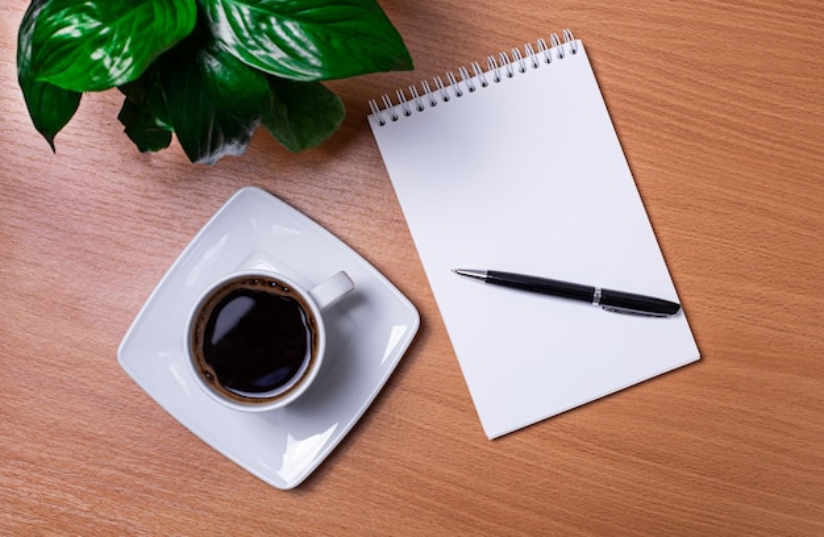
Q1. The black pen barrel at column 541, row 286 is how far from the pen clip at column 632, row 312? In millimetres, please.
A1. 58 mm

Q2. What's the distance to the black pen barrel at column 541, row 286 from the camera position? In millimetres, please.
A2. 787 mm

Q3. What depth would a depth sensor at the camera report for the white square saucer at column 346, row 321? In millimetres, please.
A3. 785 mm

